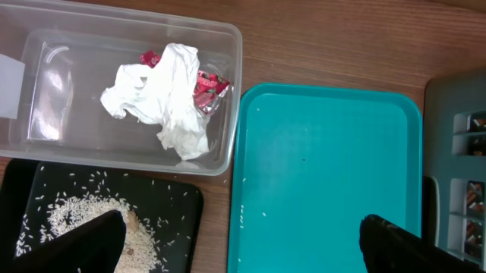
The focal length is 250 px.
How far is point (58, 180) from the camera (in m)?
0.37
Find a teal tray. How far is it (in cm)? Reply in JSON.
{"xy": [328, 154], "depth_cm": 40.1}
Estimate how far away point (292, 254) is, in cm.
38.5
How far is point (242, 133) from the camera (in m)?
0.39
